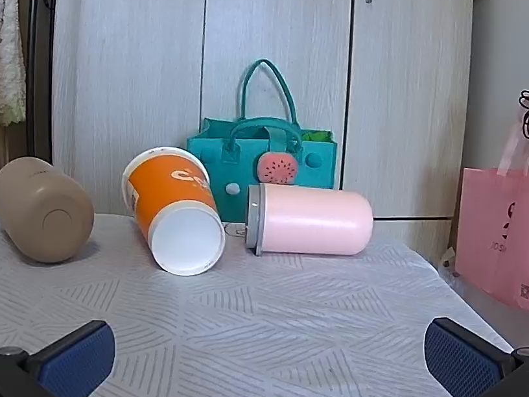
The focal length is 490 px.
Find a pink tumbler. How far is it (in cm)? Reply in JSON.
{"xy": [303, 220], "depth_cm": 42.5}
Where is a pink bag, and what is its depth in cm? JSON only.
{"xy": [512, 223], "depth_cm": 89.6}
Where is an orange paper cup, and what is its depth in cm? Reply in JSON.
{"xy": [166, 191], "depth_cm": 38.8}
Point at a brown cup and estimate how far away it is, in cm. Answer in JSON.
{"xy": [43, 209], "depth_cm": 35.1}
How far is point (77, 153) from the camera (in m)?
1.060
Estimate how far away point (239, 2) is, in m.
1.033
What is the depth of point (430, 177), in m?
1.232
